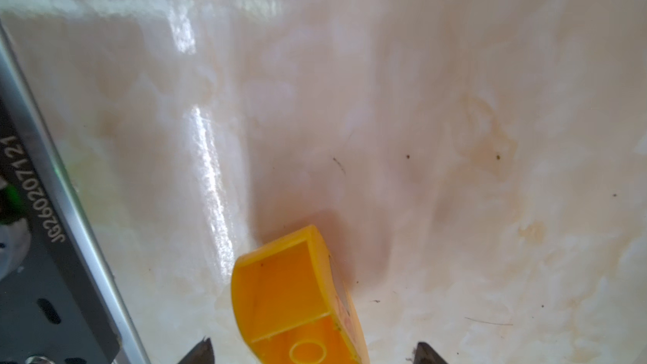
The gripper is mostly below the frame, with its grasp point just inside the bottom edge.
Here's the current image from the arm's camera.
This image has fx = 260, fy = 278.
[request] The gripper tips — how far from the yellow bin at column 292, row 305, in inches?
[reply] 0.8 inches away.
